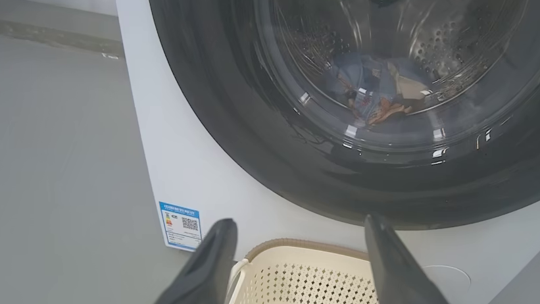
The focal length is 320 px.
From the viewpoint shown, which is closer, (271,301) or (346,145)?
(346,145)

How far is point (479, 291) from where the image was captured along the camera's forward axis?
1.508ft

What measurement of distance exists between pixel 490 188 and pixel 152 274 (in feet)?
1.696

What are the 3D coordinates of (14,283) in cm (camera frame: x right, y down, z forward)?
(-39.7, 20.4, 52.0)

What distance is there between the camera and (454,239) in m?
0.412

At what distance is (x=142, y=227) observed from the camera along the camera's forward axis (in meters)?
0.624

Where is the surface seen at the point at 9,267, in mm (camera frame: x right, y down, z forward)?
(-419, 186, 542)

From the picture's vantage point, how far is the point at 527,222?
368mm

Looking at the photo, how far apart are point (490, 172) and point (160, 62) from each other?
0.374 metres

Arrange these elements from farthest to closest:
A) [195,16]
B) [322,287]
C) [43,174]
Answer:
1. [43,174]
2. [322,287]
3. [195,16]

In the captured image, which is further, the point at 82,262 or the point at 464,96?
the point at 82,262

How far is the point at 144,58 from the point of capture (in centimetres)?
37.9

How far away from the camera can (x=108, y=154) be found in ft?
2.462

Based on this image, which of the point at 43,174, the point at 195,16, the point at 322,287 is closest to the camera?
the point at 195,16

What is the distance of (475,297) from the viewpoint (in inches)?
18.46

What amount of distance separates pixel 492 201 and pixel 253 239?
336 millimetres

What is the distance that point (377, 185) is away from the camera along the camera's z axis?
0.352 meters

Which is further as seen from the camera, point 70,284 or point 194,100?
point 70,284

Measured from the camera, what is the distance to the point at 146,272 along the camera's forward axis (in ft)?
1.803

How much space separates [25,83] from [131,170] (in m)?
0.459

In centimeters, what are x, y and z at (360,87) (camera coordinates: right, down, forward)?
(11.8, -8.4, 41.3)

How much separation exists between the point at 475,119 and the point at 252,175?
26.1 centimetres

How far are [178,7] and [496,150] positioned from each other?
33.5 cm
